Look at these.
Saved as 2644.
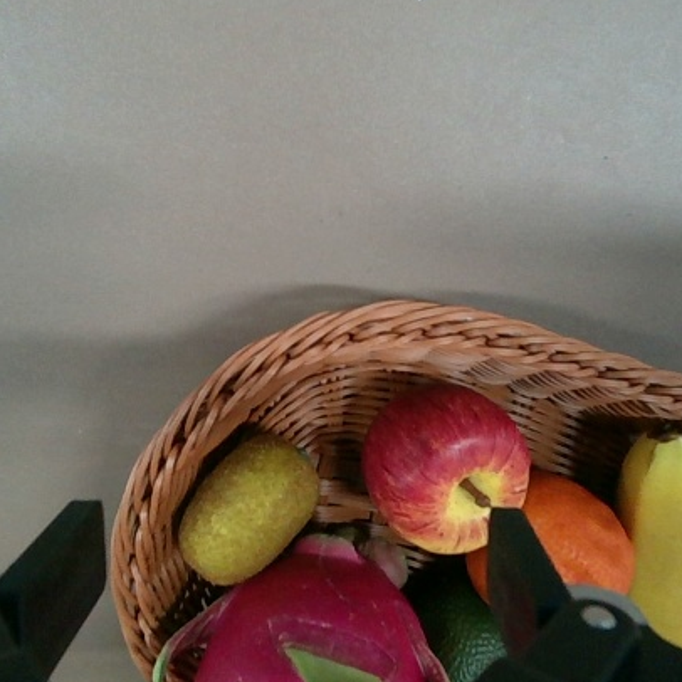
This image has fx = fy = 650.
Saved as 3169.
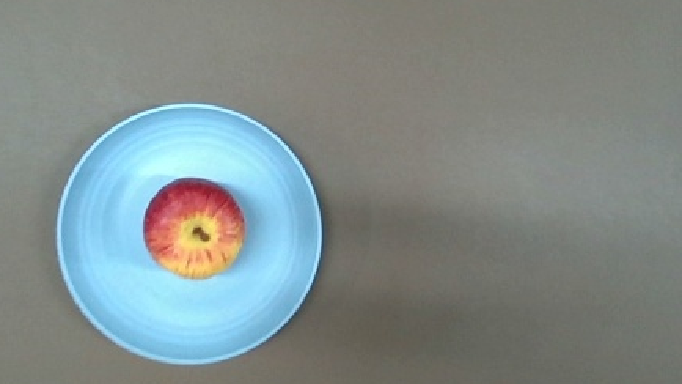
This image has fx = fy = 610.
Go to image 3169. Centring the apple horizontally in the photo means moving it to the right.
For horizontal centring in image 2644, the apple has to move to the left.
